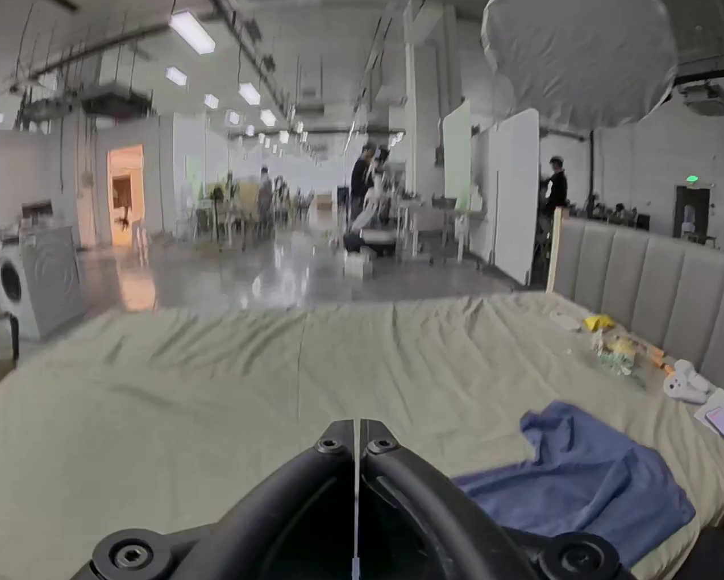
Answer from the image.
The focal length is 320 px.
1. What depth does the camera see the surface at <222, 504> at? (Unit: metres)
0.38 metres.
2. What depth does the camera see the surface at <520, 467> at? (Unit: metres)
0.44 metres.
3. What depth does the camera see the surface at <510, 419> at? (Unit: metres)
0.57 metres.
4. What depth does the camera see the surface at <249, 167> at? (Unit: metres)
6.78 metres.
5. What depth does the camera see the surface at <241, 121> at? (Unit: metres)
6.49 metres.
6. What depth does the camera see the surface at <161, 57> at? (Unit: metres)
5.17 metres.
